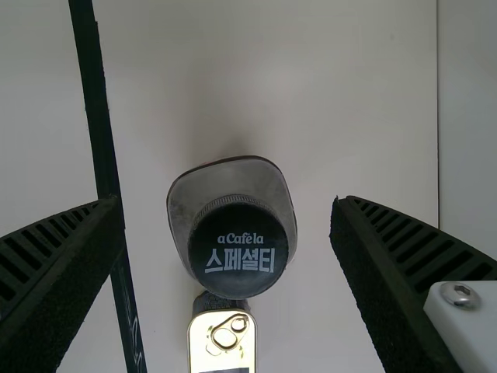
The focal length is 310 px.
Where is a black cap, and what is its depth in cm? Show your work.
Pixel: (237, 242)
Endpoints: (221, 198), (253, 296)
Size in pixels = sqrt((253 - 221)^2 + (296 - 198)^2) = 103 px
True size: about 4.0 cm
Distance from the camera = focal length * true size / size in pixels = 310 * 4.0 / 103 = 12.0 cm
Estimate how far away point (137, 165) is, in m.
0.268
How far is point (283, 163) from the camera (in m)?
0.280
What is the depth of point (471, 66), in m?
0.250
